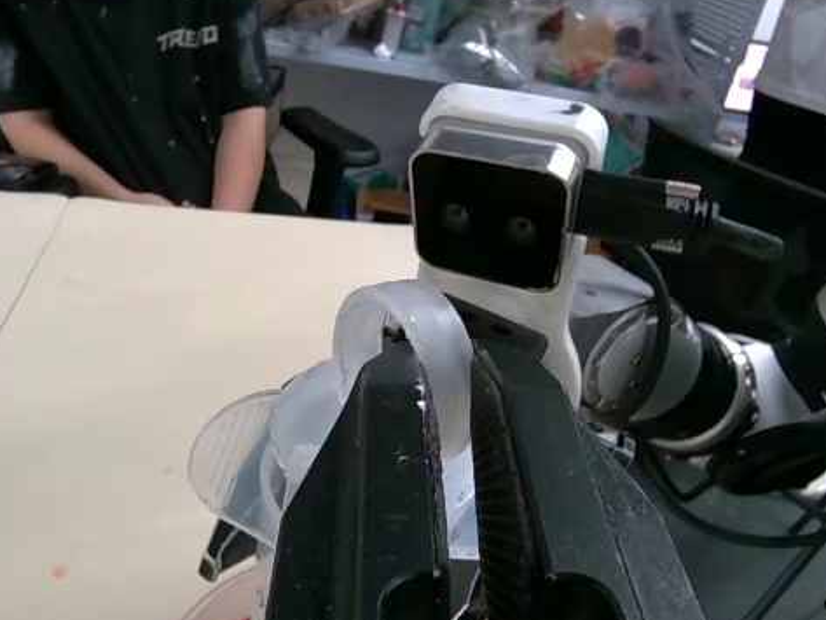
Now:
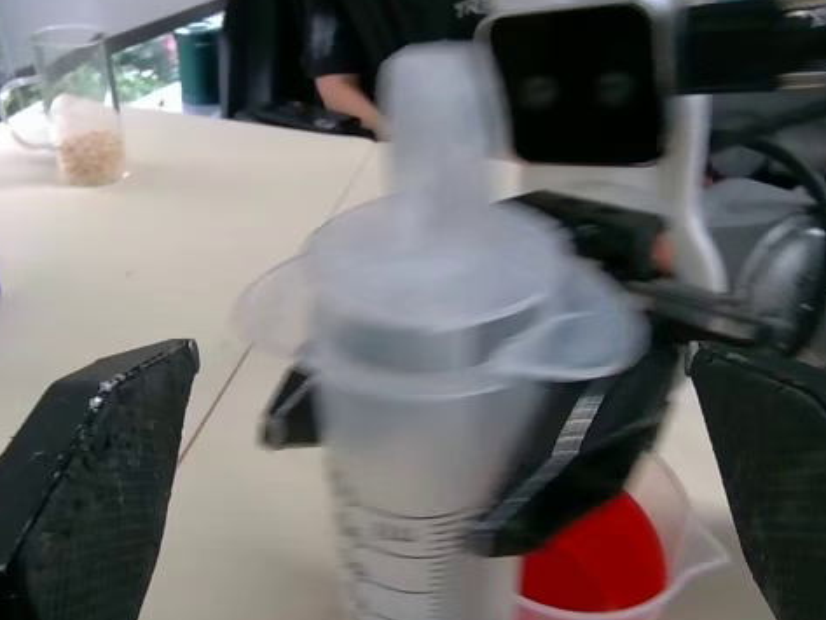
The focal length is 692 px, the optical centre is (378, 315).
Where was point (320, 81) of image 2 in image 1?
[2, 119]
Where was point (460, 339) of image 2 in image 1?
moved
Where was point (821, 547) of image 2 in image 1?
on the gripper
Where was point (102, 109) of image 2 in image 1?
out of view
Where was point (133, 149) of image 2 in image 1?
out of view
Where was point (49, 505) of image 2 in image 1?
on the gripper
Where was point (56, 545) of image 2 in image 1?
on the gripper
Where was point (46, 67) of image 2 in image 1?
out of view
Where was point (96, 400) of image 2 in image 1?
on the gripper
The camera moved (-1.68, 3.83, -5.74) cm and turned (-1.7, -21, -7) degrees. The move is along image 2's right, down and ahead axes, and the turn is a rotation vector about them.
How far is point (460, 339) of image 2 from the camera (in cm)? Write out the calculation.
Same point in image 1: it moved, so can't triangulate
Depth by eye ≈ 9.2 cm
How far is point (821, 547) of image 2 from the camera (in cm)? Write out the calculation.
Same point in image 1: it moves with the camera, so can't triangulate
Depth by eye ≈ 7.1 cm
